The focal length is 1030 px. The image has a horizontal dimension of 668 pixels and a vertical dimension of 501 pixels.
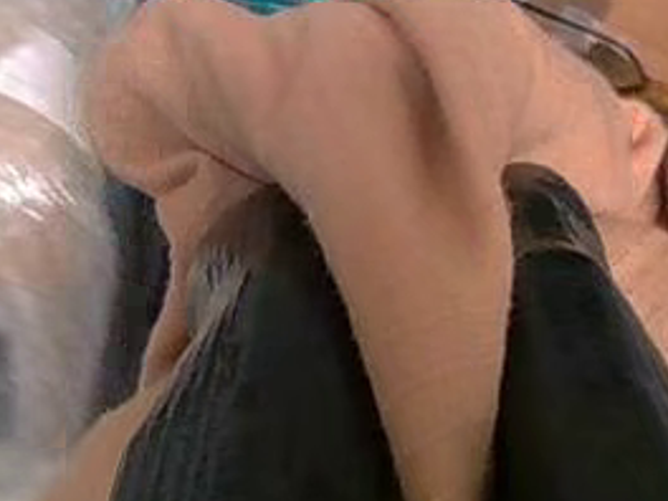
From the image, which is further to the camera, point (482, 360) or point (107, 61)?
point (107, 61)

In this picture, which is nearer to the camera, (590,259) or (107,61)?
(590,259)

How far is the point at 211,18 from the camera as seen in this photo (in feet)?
0.300

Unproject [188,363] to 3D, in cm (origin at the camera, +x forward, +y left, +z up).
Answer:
(6.5, 0.9, -0.7)

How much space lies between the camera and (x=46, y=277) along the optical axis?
32.6 centimetres

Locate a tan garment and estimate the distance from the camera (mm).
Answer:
(426, 191), 70 mm

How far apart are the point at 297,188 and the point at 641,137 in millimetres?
70

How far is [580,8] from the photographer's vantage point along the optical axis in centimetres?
87.6

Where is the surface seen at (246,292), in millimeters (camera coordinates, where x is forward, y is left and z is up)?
(68, 6, -3)

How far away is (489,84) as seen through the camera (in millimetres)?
81

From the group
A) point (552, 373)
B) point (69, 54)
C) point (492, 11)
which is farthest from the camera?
point (69, 54)

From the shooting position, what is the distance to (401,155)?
72mm

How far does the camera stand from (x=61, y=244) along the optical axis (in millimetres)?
324

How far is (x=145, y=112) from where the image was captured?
0.099 meters

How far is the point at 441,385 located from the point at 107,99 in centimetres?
5.4

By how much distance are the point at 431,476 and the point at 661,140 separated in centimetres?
8.5

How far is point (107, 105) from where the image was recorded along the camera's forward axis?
10.3cm
